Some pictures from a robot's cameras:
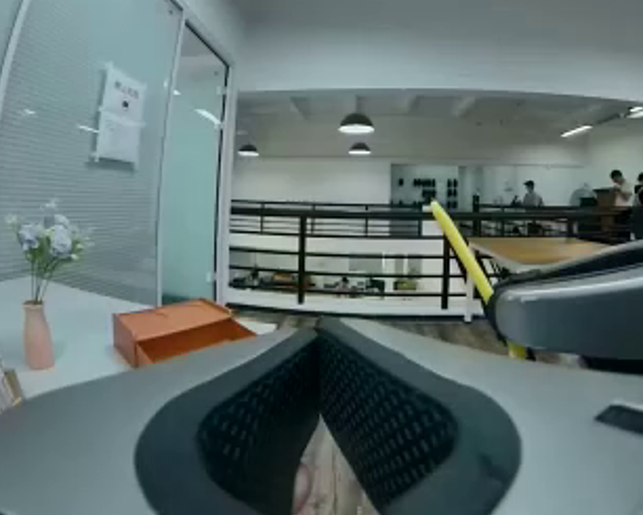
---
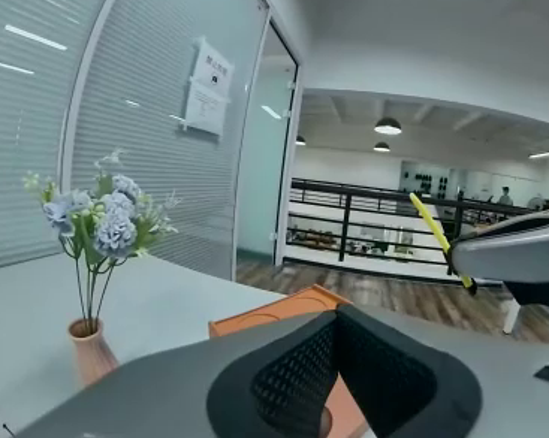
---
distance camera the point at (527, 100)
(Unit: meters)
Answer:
Around 1.34 m.
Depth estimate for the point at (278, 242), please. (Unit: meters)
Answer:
Around 2.75 m.
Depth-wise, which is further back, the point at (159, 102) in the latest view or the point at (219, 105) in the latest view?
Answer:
The point at (219, 105) in the latest view.
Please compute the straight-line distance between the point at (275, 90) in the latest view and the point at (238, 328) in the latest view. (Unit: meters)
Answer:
Around 2.25 m.
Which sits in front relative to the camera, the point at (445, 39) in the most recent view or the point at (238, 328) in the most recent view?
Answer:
The point at (238, 328) in the most recent view.
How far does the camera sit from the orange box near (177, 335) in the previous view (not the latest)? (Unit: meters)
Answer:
Around 0.68 m.
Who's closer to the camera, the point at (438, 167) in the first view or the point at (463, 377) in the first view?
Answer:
The point at (463, 377) in the first view.
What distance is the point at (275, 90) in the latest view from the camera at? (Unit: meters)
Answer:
Around 2.09 m.
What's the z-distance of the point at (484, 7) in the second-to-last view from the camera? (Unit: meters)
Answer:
Around 2.29 m.
